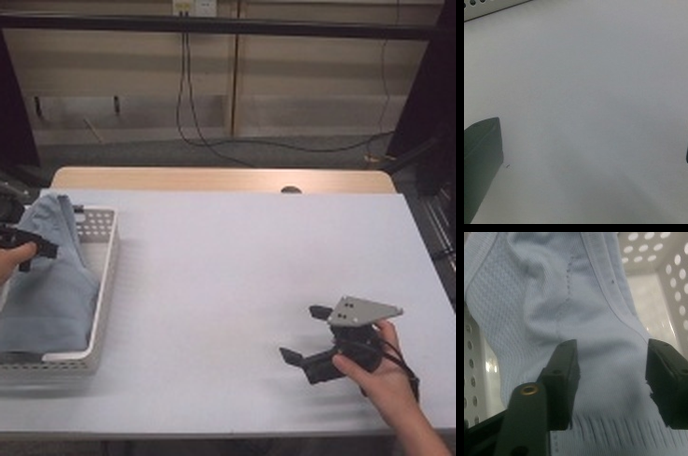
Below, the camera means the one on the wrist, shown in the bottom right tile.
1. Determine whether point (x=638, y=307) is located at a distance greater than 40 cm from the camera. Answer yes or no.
No
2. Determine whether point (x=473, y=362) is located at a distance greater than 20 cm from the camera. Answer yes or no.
No
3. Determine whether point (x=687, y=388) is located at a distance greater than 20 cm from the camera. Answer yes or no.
No
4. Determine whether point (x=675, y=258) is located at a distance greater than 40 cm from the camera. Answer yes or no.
No
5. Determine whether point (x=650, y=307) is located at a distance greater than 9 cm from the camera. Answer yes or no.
Yes
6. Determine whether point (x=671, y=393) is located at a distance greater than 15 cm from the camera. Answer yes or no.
No
